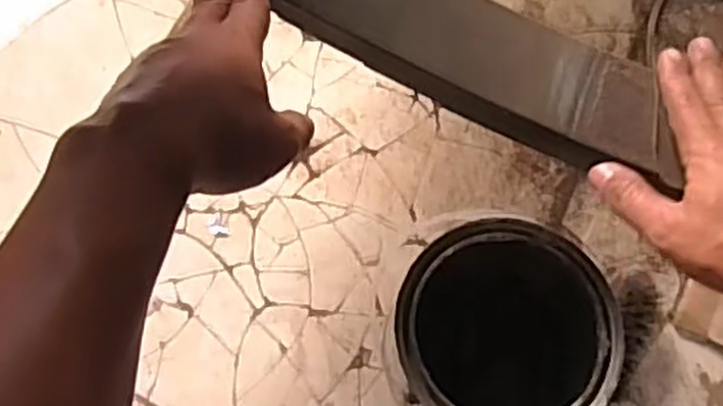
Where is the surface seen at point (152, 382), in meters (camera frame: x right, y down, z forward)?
(-0.176, 0.149, 0.670)

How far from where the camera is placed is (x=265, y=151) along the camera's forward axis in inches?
13.35

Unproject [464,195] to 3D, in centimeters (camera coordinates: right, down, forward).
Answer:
(9.3, -0.8, 72.2)

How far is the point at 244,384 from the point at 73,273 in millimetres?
445

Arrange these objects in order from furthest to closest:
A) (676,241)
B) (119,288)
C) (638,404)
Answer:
(638,404)
(676,241)
(119,288)

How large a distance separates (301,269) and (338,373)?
3.71 inches

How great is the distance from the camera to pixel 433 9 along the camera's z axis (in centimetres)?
45.9

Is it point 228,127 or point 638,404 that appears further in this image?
point 638,404

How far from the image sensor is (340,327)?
0.688 m

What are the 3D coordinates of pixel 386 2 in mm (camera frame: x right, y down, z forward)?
(15, -117, 453)

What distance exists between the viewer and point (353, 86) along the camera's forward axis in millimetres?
746

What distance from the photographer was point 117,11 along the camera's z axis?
0.760 metres

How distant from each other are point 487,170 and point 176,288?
29.8 centimetres

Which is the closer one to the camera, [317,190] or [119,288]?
[119,288]

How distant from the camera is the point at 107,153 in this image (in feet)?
0.910

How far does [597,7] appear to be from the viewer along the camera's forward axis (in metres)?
0.766

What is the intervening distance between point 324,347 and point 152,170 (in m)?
0.430

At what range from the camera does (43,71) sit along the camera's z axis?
74.7 centimetres

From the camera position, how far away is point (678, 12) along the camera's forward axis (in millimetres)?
765

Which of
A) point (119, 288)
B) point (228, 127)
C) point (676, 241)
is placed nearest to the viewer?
point (119, 288)

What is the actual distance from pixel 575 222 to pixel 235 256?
0.306 meters

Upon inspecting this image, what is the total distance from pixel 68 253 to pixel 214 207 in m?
0.463

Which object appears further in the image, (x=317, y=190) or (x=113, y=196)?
(x=317, y=190)
